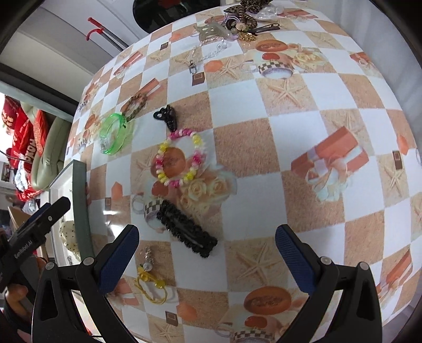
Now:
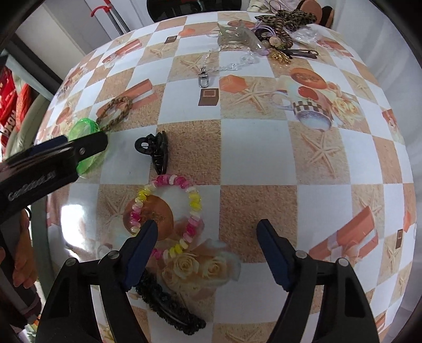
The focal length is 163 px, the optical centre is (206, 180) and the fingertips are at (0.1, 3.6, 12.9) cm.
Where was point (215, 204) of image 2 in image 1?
[211, 140]
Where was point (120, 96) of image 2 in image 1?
[137, 94]
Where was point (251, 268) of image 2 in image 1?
[245, 182]
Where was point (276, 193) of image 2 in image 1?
[252, 124]
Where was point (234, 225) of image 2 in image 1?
[226, 151]
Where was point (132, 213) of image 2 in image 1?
[156, 161]
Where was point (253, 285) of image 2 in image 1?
[250, 195]
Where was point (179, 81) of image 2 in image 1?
[176, 74]
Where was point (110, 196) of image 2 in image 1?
[140, 158]
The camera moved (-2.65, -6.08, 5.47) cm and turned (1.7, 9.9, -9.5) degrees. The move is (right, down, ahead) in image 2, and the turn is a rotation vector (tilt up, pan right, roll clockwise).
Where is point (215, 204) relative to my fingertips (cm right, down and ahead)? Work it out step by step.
Same point in image 1: (211, 140)
Lens distortion: small
Without the rotation = (211, 140) rotated by (-1.7, -9.9, 9.5) degrees = (189, 144)
Disparity in y = 144 − 204 = -60 px
Pixels from centre = 144 − 180 = -36 px
Depth = (focal length × move down − pixels from centre × move ahead) / disparity = (163 × (-6.08) − (-36) × 5.47) / (-60) = (-991.04 − (-196.92)) / (-60) = -794.12 / (-60) = 13.2 cm
Right of the camera = (x − centre x) × depth / focal length = (215 − 206) × 13.2 / 163 = 0.7 cm
Down from the camera = (y − centre y) × depth / focal length = (204 − 180) × 13.2 / 163 = 1.9 cm
From the fingertips = (right, down, depth) − fingertips = (0.7, 1.9, 13.2) − (0.1, 3.6, 12.9) = (0.6, -1.7, 0.3) cm
If I closed now, would that point be between the fingertips? maybe
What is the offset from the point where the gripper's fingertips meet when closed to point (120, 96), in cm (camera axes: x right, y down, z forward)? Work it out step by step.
Same point in image 1: (137, 94)
Lens distortion: too large to triangulate
Depth by eye ≈ 18.1 cm
Right of the camera ≈ -11.9 cm
Down from the camera ≈ -11.6 cm
From the fingertips = (right, down, depth) − fingertips = (-11.9, -11.6, 18.1) − (0.1, 3.6, 12.9) = (-12.0, -15.2, 5.2) cm
If I closed now, would that point be between the fingertips? no
